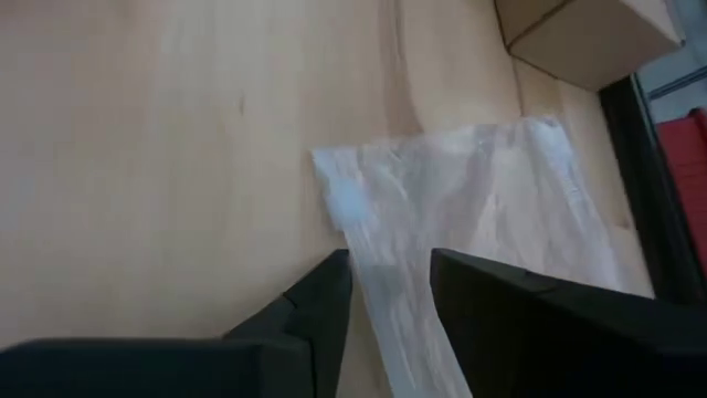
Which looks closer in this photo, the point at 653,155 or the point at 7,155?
the point at 7,155

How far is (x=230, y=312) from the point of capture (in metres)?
0.08

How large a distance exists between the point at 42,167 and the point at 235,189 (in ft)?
0.13

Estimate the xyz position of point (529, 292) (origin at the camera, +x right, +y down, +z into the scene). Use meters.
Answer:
(0.030, 0.016, 0.061)

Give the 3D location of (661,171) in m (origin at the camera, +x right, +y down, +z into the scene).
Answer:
(0.191, -0.018, 0.220)

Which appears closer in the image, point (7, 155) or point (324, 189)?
point (7, 155)

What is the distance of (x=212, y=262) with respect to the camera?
0.278 ft

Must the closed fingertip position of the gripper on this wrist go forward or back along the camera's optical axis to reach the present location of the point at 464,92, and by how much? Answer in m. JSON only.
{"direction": "forward", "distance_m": 0.042}

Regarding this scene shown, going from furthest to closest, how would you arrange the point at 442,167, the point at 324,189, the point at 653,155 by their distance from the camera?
the point at 653,155, the point at 442,167, the point at 324,189

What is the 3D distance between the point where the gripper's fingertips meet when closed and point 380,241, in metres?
0.007

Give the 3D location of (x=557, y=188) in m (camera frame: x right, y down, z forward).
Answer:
(0.096, -0.006, 0.168)

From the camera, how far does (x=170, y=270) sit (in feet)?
0.26

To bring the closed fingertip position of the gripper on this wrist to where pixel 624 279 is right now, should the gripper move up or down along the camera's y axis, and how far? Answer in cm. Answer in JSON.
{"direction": "down", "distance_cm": 2.4}

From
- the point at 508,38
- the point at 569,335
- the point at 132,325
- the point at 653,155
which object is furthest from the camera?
the point at 653,155

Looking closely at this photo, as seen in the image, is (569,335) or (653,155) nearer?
(569,335)

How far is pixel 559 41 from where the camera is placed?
0.662 feet

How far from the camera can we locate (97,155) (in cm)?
7.8

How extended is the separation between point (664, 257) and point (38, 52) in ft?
0.97

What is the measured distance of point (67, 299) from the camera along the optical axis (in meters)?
0.07

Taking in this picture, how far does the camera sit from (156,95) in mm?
88

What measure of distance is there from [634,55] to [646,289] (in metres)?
0.14

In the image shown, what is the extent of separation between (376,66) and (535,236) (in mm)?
96

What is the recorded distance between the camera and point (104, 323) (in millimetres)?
71

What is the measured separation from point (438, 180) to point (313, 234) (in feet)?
0.17

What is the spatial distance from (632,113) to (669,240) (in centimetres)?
8.6

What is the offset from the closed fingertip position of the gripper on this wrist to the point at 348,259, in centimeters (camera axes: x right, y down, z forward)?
(-1.2, -0.2, -1.0)

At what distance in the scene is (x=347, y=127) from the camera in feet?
0.38
